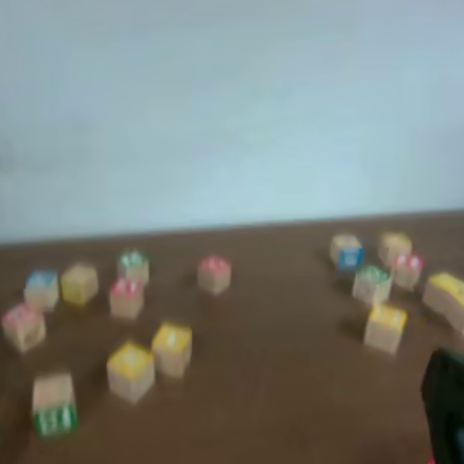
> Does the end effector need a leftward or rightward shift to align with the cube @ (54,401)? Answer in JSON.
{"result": "left"}
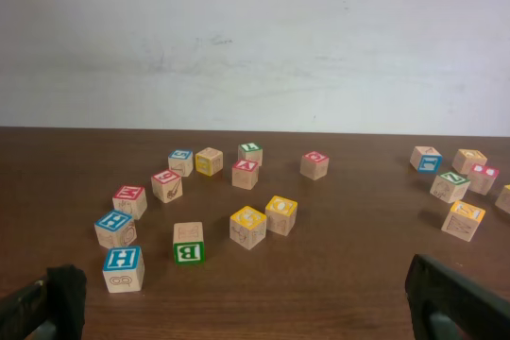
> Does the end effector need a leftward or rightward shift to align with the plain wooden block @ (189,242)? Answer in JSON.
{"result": "left"}
